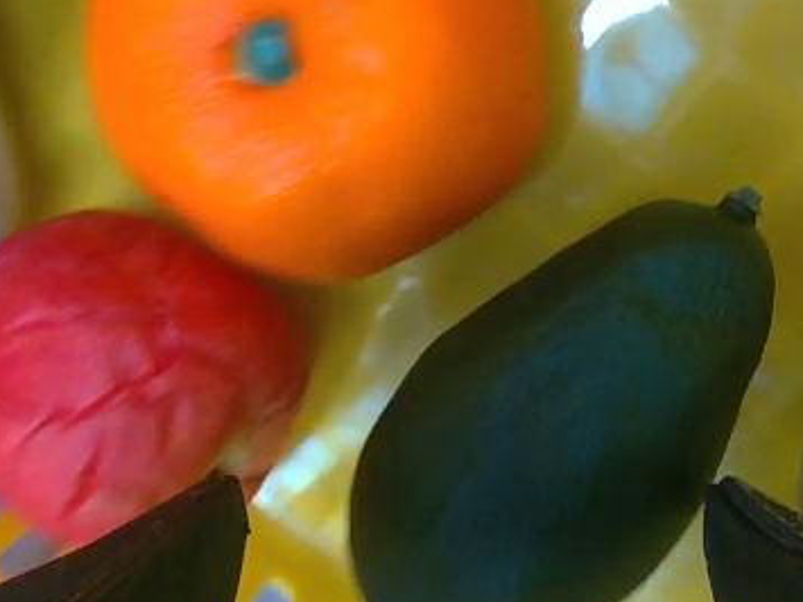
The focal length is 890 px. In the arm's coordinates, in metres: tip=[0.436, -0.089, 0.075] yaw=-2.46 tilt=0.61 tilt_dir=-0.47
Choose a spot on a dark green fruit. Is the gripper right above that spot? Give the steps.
Dark green fruit: pixel (562, 433)
Where the gripper would land: (468, 496)
Gap right in the image ≈ 0.017 m
Gap up in the image ≈ 0.016 m
Image right, in the arm's axes = (cos(yaw), sin(yaw)) = (cos(-2.46), sin(-2.46)) = (-0.777, -0.630)
Image up, in the arm's axes = (-sin(yaw), cos(yaw)) = (0.630, -0.777)
Move = gap right × image right + gap up × image up = 0.017 × (-0.777, -0.630) + 0.016 × (0.630, -0.777) = (-0.003, -0.023) m
Target = tip + move = (0.436, -0.089) + (-0.003, -0.023) = (0.433, -0.112) m
Length of the move = √((-0.003)² + (-0.023)²) = 0.023 m
Lined up (within 0.02 m)? 0.023 ≥ 0.02, so no
